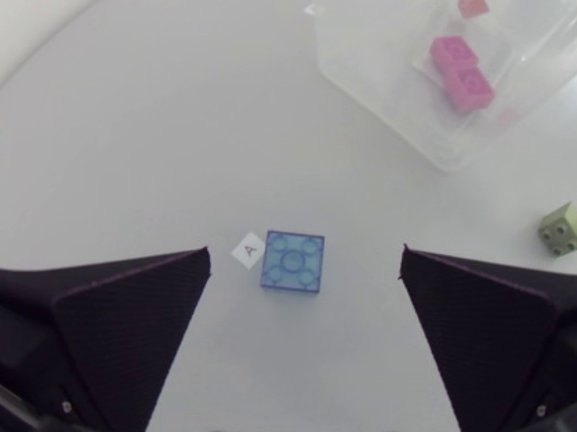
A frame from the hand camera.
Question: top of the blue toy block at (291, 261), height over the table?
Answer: 1.9 cm

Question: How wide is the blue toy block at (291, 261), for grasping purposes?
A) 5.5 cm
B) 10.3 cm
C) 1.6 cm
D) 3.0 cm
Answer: D)

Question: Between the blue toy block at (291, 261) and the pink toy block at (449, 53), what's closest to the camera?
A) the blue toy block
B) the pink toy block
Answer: B)

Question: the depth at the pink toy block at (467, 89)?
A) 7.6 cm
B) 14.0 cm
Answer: B)

